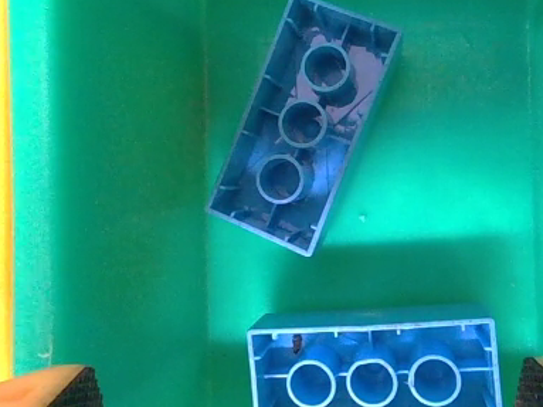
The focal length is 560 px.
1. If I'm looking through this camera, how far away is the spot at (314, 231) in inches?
5.9 inches
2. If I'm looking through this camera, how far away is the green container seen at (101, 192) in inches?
4.6 inches
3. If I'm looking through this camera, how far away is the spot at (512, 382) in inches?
6.1 inches
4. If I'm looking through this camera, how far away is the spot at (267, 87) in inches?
5.8 inches
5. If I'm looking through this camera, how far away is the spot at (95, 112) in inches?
4.5 inches
